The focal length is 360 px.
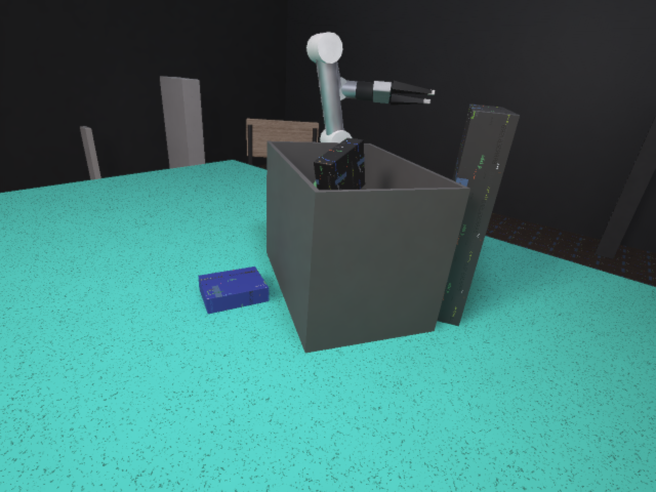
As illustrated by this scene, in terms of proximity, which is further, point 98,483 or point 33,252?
point 33,252

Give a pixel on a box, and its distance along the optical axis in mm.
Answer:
(484, 186), 461 mm

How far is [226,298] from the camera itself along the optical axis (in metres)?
0.533

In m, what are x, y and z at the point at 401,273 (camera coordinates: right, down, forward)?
(0.095, 0.035, 0.465)

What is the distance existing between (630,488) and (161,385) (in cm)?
48.7

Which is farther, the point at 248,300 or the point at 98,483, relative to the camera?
the point at 248,300

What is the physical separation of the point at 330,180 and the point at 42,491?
16.75 inches

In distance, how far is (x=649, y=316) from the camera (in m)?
0.619

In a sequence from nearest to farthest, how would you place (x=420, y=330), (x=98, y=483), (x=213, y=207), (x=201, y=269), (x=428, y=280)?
(x=98, y=483) < (x=428, y=280) < (x=420, y=330) < (x=201, y=269) < (x=213, y=207)

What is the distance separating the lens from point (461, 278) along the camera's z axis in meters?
0.519

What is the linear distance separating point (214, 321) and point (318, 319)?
16.5 cm

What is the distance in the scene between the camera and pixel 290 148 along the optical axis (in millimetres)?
645

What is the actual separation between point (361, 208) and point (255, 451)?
0.270 meters

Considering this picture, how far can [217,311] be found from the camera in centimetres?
53.5

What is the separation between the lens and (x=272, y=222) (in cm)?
64.0

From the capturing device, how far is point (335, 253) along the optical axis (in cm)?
42.0

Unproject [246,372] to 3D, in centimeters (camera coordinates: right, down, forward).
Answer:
(-9.9, 15.3, 43.4)

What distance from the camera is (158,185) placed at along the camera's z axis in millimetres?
1070
